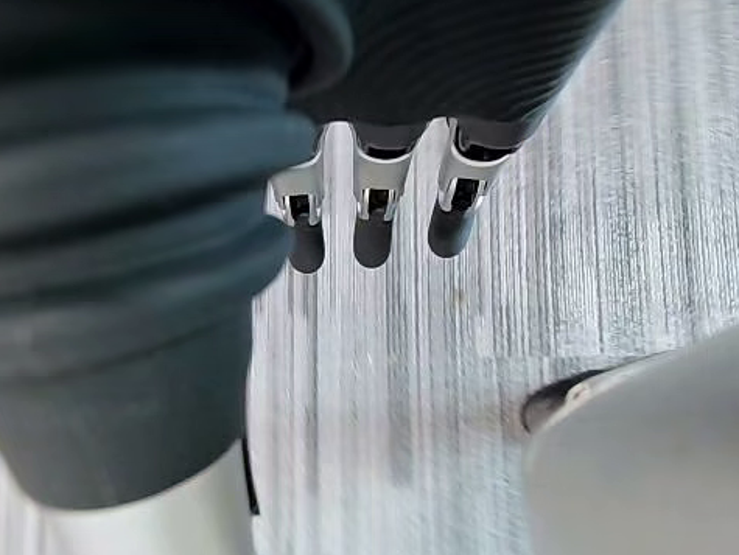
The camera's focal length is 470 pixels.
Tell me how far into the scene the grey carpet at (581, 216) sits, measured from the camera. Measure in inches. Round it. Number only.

21

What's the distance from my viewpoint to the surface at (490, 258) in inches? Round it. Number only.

22

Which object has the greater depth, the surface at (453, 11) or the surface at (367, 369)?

surface at (367, 369)

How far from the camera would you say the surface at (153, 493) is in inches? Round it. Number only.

2

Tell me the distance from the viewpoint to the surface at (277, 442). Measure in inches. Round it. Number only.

23

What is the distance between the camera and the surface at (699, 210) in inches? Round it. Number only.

20

